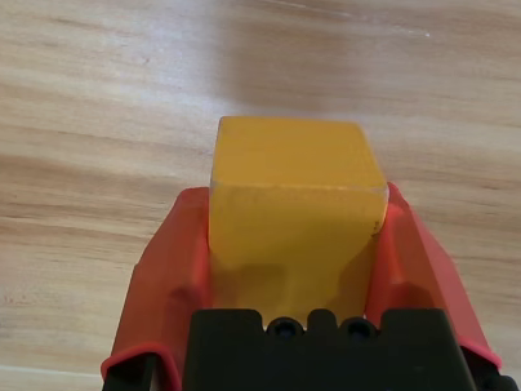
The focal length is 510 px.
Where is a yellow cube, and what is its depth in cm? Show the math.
Location: (297, 185)
Endpoints: (209, 220), (382, 220)
Apparent span = 382 - 209 = 173 px
Actual span: about 4.0 cm
Depth = focal length * actual span / apparent span = 510 * 4.0 / 173 = 11.8 cm
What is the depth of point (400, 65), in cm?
18.2
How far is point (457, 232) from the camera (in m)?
0.218
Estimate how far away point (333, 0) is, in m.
0.171
